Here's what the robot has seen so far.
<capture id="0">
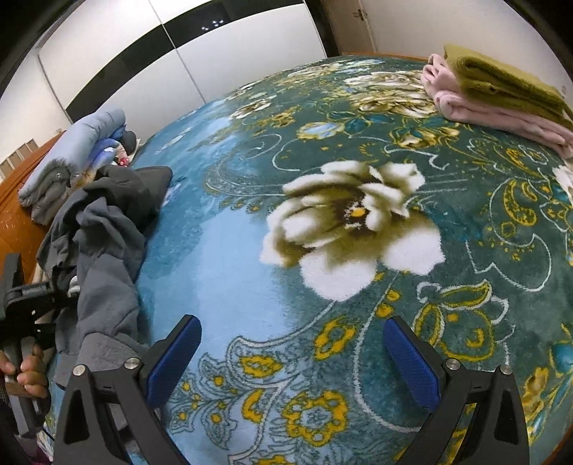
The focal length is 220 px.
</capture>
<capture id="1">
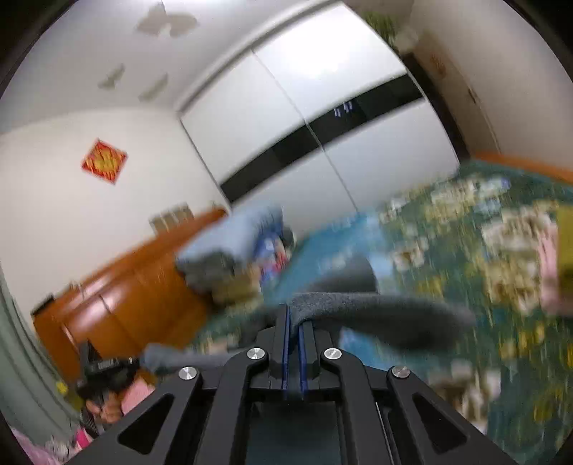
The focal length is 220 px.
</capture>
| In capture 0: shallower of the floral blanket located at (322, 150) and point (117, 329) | point (117, 329) |
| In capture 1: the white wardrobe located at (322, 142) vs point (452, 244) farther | the white wardrobe located at (322, 142) |
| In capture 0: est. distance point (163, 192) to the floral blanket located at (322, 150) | 31.0 cm |
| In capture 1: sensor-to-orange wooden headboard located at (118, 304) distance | 83.5 cm |
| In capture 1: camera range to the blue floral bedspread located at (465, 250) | 49.6 cm |
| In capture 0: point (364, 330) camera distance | 12.2 cm |
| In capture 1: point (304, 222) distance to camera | 203.5 cm |
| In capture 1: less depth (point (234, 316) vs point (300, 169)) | point (234, 316) |
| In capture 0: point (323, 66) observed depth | 77.6 cm |
